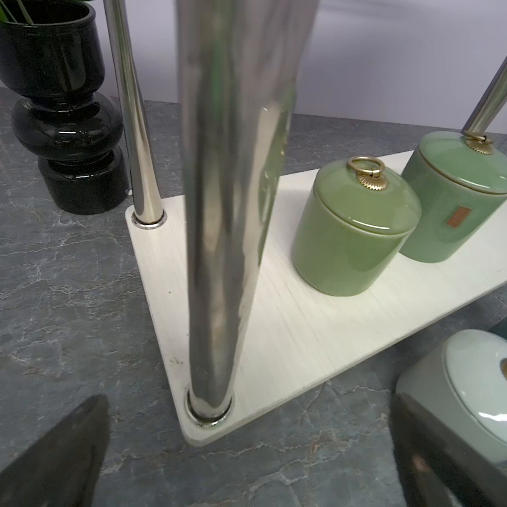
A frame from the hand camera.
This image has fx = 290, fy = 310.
Need the left-right offset of the green canisters wrt the fingertips. Answer: right by 0.07 m
Depth reading at the green canisters? Answer: roughly 0.18 m
